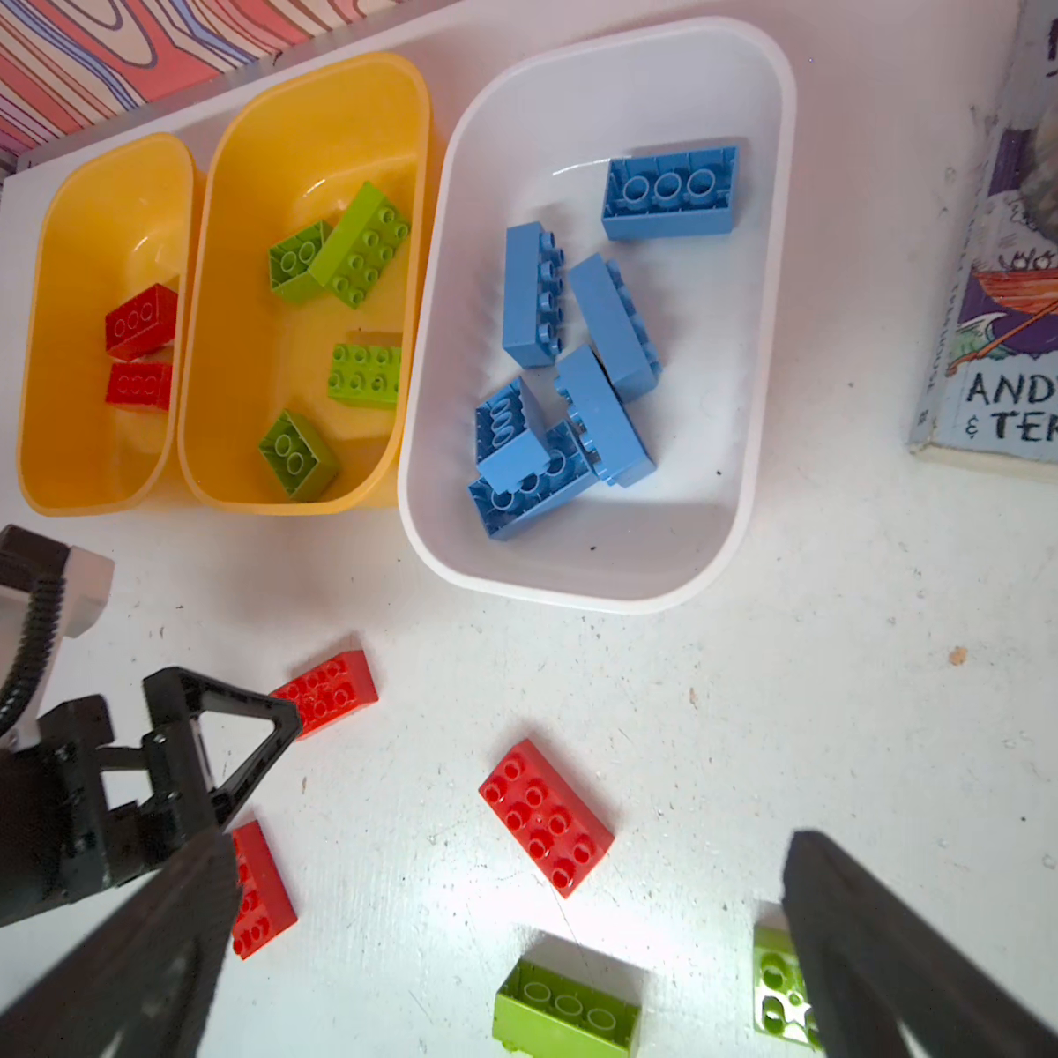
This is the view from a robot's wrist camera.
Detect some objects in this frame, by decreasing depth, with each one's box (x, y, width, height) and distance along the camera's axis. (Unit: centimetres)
yellow plastic bin: [18, 134, 184, 382]; 47.3 cm
red toy brick: [105, 284, 72, 77]; 45.4 cm
red toy brick: [106, 362, 66, 49]; 44.3 cm
green toy brick: [269, 221, 63, 83]; 40.1 cm
yellow plastic bin: [179, 54, 257, 461]; 39.8 cm
green toy brick: [259, 409, 80, 92]; 37.8 cm
green toy brick: [309, 182, 101, 127]; 36.4 cm
green toy brick: [327, 344, 73, 66]; 36.1 cm
blue toy brick: [503, 222, 61, 147]; 30.9 cm
blue toy brick: [469, 421, 130, 119]; 30.7 cm
blue toy brick: [602, 146, 135, 95]; 29.9 cm
red toy brick: [480, 740, 133, 157]; 28.7 cm
blue toy brick: [570, 255, 92, 149]; 28.5 cm
blue toy brick: [555, 345, 99, 142]; 28.5 cm
blue toy brick: [475, 379, 75, 114]; 27.9 cm
green toy brick: [754, 926, 68, 124]; 24.2 cm

